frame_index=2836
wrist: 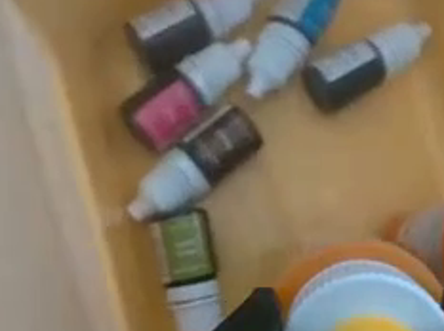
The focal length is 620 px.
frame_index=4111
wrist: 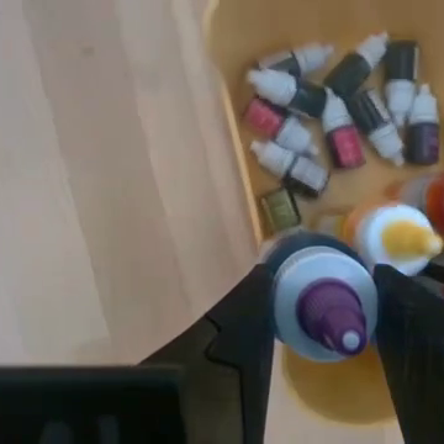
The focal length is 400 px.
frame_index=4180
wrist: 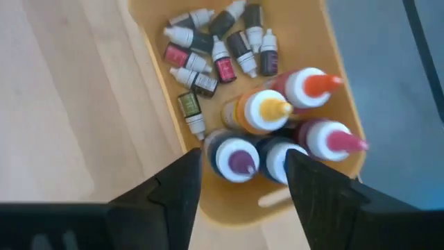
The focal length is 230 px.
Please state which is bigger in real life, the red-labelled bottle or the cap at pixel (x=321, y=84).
red-labelled bottle
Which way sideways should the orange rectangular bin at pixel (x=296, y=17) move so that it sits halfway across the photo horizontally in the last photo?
left
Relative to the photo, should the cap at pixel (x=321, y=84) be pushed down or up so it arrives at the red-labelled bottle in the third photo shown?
down
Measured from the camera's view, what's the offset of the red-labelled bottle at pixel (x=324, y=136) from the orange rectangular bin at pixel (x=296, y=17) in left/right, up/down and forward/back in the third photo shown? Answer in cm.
0.3 right, 10.5 down and 4.8 back
